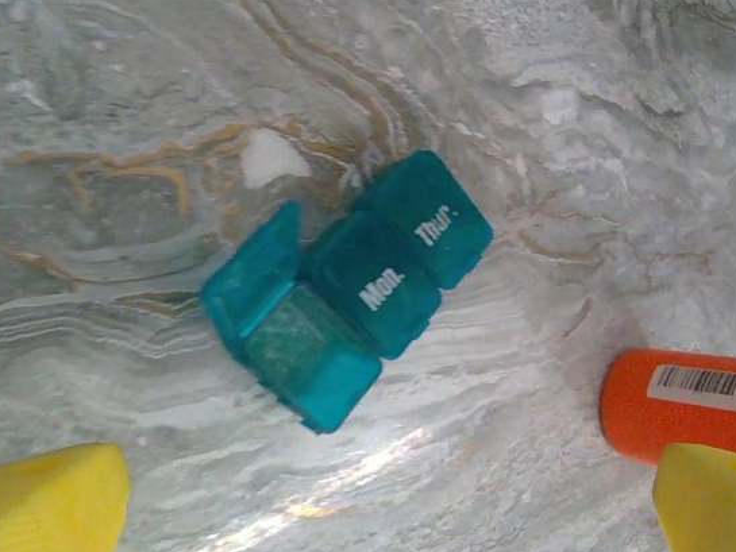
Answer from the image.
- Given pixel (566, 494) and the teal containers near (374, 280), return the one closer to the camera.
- The teal containers near (374, 280)
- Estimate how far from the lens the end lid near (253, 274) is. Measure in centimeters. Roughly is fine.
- 14cm
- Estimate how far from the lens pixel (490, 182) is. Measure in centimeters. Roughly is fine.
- 21cm
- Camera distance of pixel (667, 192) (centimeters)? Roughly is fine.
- 26cm
